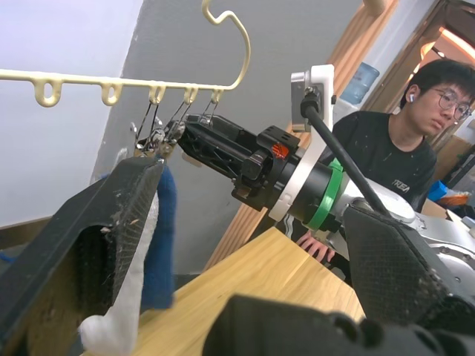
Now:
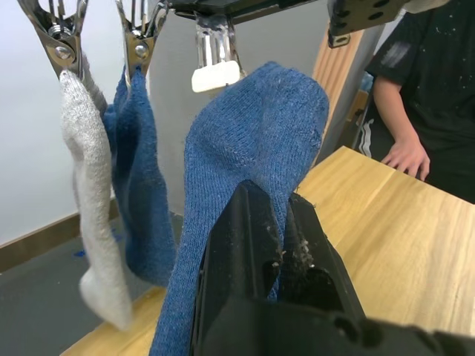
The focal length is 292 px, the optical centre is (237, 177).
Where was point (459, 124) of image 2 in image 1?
hidden
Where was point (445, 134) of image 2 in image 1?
hidden
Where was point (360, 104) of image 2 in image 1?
hidden
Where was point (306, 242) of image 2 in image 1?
on the gripper
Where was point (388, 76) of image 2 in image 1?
hidden
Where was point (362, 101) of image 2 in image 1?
hidden
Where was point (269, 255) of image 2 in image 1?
on the gripper
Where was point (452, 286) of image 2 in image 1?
out of view
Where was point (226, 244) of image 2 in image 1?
on the gripper
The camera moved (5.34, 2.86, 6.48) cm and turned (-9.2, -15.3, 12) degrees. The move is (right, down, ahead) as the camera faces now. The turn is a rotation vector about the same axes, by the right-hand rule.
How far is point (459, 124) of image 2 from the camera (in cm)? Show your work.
Match in image 1: hidden, so can't triangulate
Depth ~ 83.5 cm
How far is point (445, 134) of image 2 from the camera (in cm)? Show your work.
Match in image 1: hidden, so can't triangulate
Depth ~ 84.6 cm
